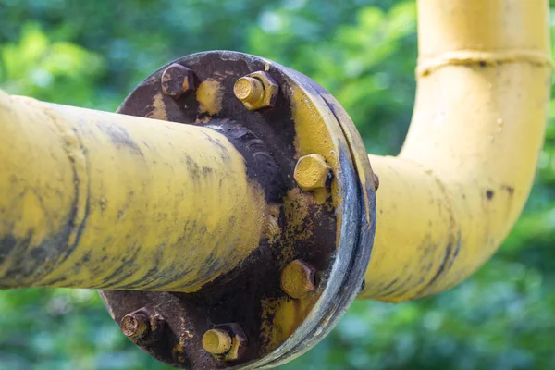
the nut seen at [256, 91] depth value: 89.4cm
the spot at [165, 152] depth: 82.3cm
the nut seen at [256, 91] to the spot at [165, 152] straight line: 9.9cm
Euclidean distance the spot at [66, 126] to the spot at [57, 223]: 5.9cm
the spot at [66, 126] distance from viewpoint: 77.4cm
